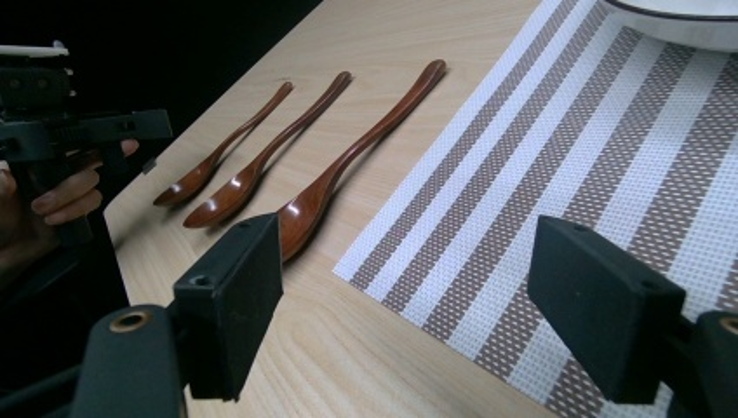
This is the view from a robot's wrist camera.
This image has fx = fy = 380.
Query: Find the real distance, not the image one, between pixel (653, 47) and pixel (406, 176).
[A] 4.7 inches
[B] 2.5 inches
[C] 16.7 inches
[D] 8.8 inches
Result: [A] 4.7 inches
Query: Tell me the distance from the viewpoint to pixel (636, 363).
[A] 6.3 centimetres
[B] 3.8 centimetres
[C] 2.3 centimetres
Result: [A] 6.3 centimetres
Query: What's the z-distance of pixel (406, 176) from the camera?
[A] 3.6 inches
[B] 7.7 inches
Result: [B] 7.7 inches
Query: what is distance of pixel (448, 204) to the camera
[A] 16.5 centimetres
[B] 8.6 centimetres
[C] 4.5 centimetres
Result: [A] 16.5 centimetres
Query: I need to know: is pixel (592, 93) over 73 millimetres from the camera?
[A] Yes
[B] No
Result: [A] Yes
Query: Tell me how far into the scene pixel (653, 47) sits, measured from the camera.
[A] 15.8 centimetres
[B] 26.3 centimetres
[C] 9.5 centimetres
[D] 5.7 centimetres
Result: [A] 15.8 centimetres
